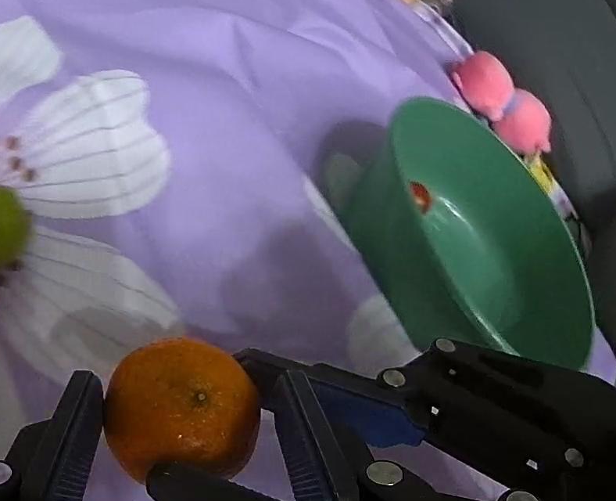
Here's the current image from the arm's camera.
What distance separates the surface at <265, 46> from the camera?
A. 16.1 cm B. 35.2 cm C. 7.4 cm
B.
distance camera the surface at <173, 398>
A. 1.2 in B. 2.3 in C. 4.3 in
C.
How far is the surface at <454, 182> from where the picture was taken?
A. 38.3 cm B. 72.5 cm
A.
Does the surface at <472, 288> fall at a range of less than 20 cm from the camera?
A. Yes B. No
B.
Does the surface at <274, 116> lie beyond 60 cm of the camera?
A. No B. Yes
A.
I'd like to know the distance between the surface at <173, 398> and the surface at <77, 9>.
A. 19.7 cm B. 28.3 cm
B.
